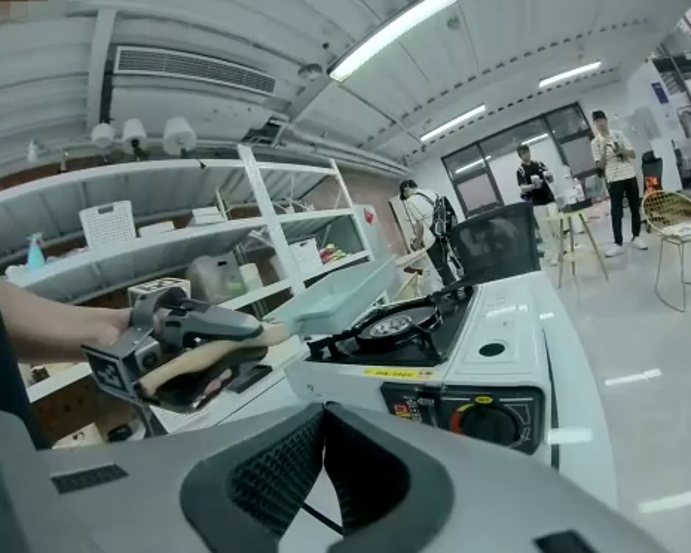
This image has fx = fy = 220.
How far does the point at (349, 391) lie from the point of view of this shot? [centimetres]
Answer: 24 centimetres
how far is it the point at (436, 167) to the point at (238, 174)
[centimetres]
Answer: 516 centimetres
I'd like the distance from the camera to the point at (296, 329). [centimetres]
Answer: 28 centimetres
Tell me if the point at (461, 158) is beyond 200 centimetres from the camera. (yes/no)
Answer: yes
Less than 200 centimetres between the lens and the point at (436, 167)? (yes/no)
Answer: no
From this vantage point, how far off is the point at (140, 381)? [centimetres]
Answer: 14 centimetres
